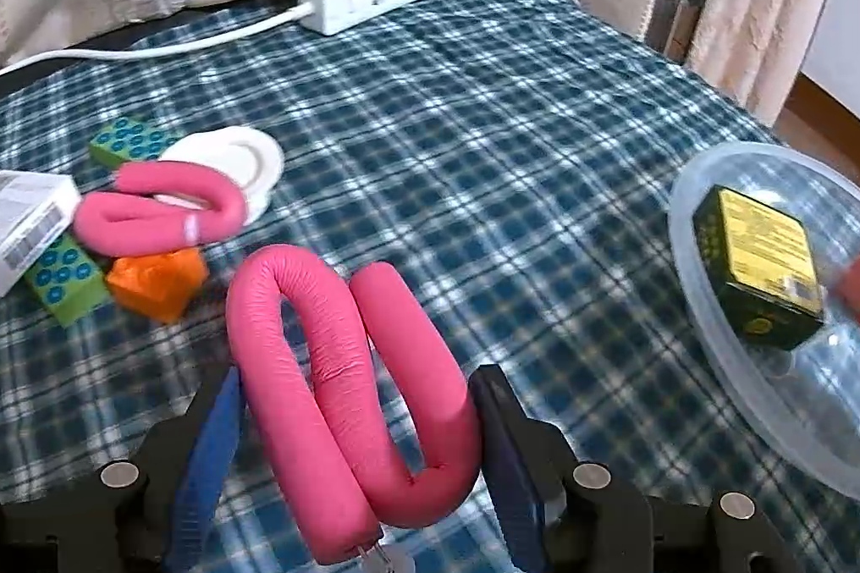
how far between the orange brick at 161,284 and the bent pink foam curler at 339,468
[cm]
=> 13.4 centimeters
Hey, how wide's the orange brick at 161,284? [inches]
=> 1.1 inches
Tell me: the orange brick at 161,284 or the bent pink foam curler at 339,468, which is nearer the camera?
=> the bent pink foam curler
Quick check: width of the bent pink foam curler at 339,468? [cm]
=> 4.5 centimeters
